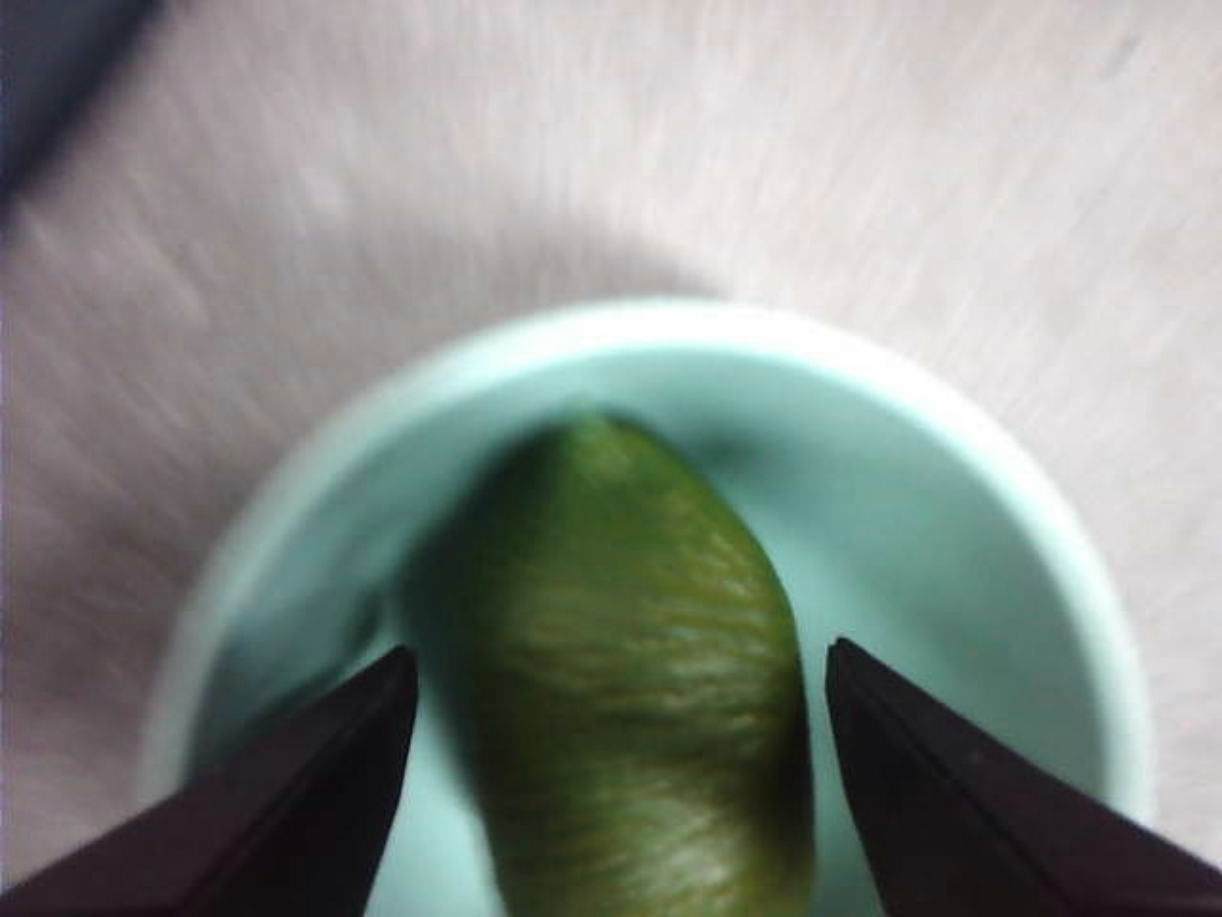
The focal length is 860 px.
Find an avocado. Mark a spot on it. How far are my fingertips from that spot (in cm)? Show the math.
Where the fingertips would meet: pixel (632, 667), depth ≈ 12.3 cm
Avocado: pixel (631, 669), depth ≈ 10.5 cm
Forward = object depth - fingertip depth = 10.5 - 12.3 = -1.8 cm
Right of the fingertips ≈ 0.0 cm
Down from the fingertips ≈ -0.4 cm
Distance = sqrt(forward^2 + right^2 + down^2) = sqrt((-1.8)^2 + 0.0^2 + (-0.4)^2) = 1.8 cm
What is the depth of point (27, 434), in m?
0.147
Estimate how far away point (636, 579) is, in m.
0.108
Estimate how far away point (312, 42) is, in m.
0.152
